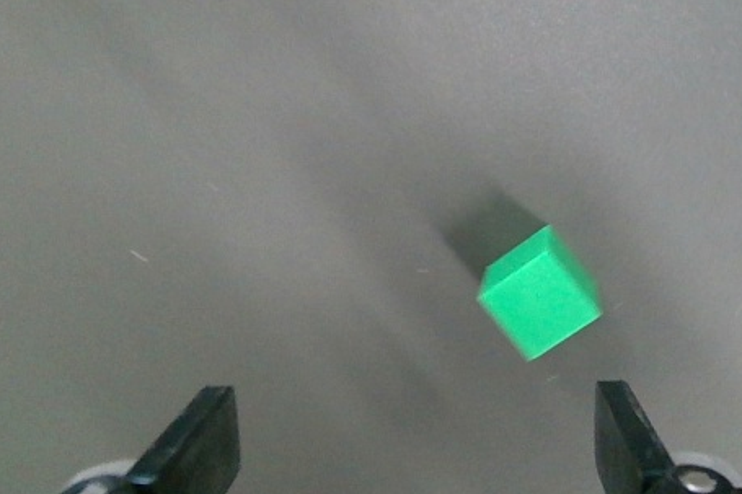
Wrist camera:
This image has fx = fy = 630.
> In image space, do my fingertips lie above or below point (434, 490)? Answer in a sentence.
The fingertips appear above point (434, 490) in the frame.
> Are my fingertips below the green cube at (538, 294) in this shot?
Yes.
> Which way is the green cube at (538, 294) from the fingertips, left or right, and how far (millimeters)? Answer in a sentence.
The side offset from the fingertips to the green cube at (538, 294) works out to 42 millimeters right.
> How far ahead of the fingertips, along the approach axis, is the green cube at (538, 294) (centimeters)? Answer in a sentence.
Measured along the approach axis, the fingertips are short of the green cube at (538, 294) by 8.4 centimeters.
